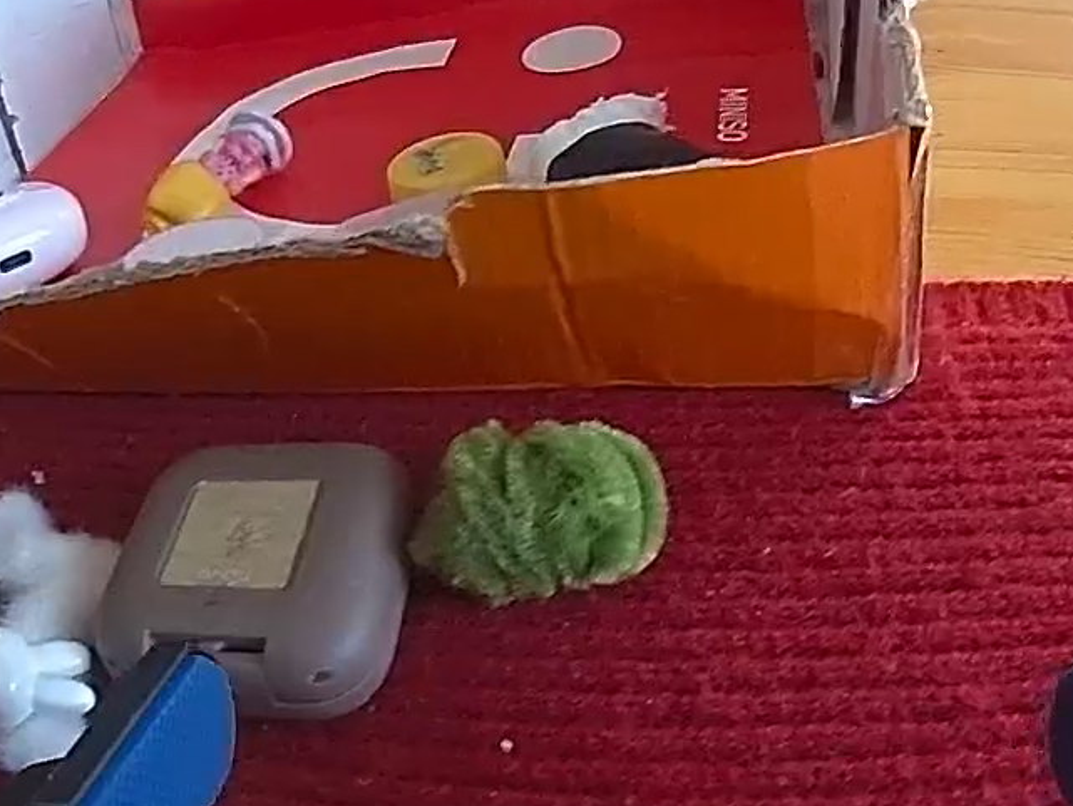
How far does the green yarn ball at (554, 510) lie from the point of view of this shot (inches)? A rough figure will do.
approximately 6 in
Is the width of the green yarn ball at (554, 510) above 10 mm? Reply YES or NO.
YES
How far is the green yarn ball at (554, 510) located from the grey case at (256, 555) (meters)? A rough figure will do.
approximately 0.05 m
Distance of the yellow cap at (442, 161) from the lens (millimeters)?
approximately 244 mm
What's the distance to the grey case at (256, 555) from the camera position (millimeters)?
approximately 150 mm
